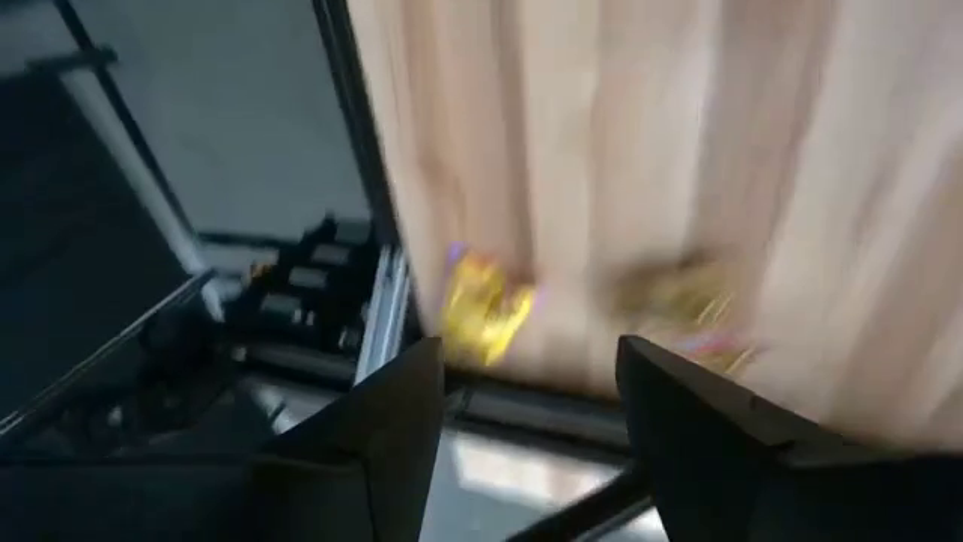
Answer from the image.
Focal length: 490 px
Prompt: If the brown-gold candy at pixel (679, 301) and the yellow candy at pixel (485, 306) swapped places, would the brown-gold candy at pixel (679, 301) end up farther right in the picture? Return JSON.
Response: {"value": "no"}

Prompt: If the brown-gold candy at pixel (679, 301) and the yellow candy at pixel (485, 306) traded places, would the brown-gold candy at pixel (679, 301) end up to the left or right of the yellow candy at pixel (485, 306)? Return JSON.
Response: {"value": "left"}

